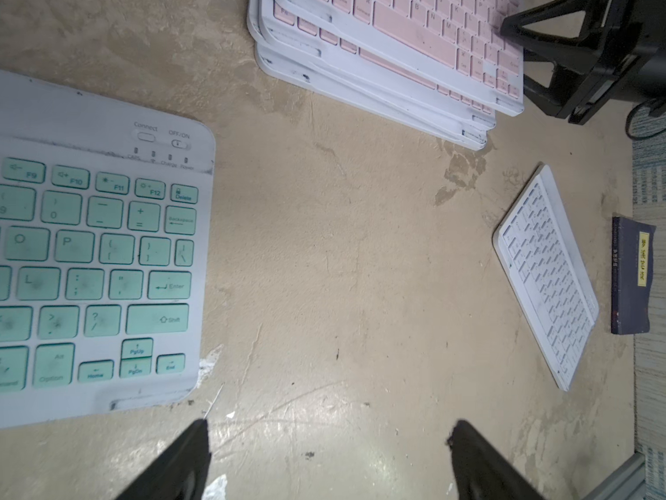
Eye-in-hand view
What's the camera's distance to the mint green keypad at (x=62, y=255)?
I'd say 142 millimeters.
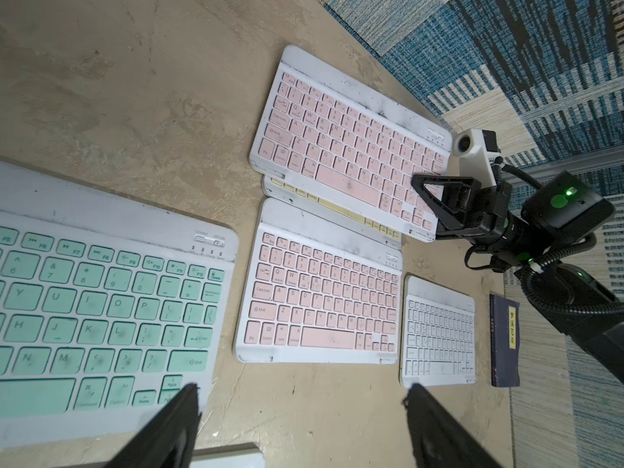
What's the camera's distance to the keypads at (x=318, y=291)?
I'd say 290 millimeters.
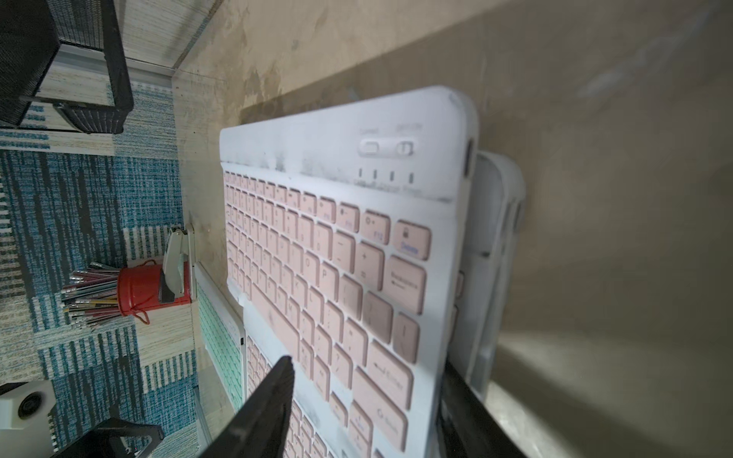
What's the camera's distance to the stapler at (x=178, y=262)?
I'd say 489 millimeters.
